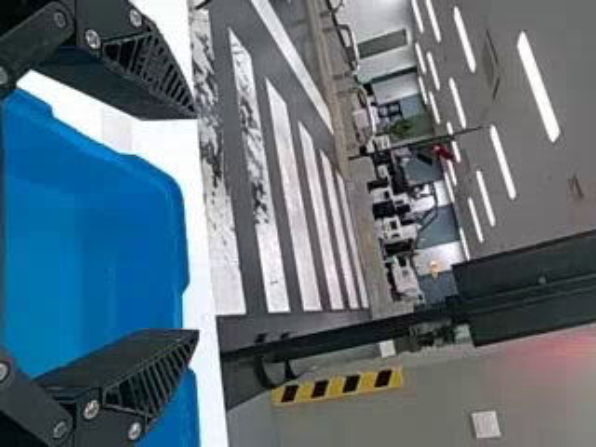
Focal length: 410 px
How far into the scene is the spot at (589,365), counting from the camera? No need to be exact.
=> 1.90 m
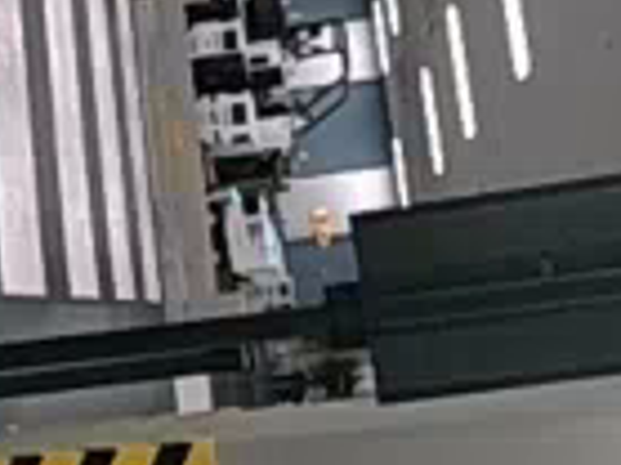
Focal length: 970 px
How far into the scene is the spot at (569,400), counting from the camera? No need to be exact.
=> 2.52 m
